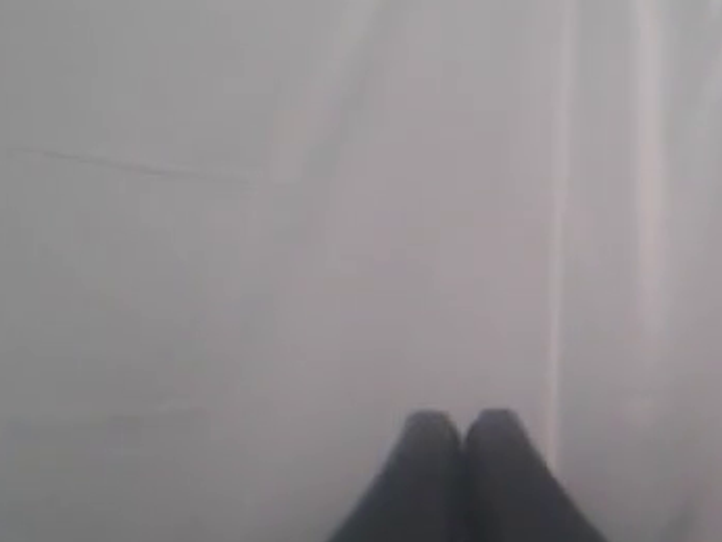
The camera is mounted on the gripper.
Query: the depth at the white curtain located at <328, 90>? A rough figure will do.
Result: 99 cm
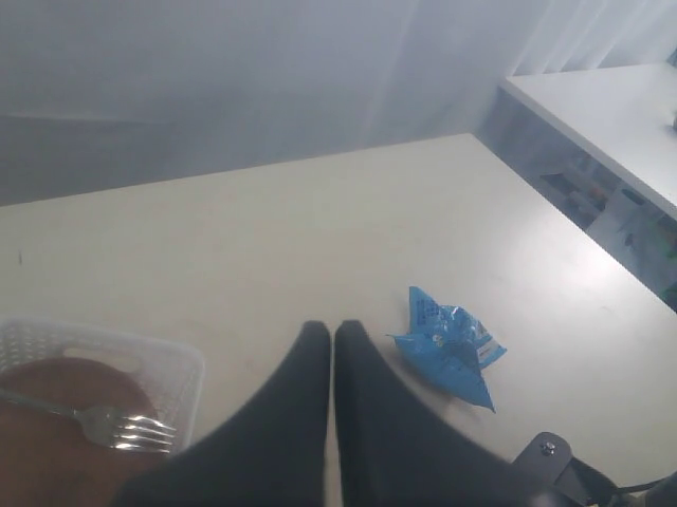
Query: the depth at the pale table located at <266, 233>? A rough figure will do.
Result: 63 cm
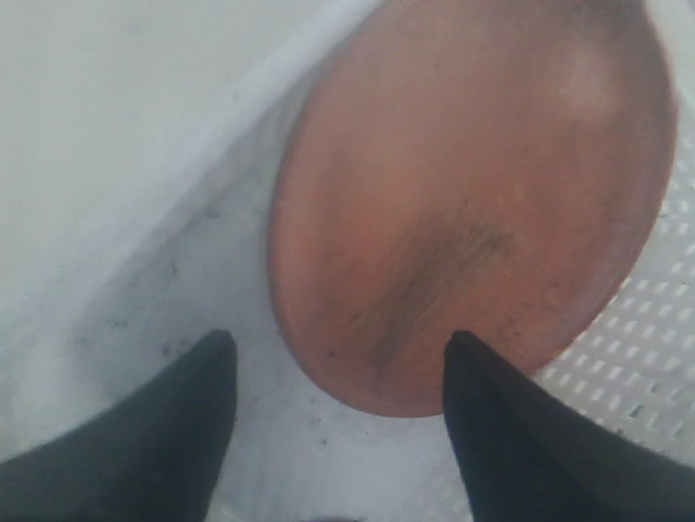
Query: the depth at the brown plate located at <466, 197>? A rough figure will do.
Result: 17 cm
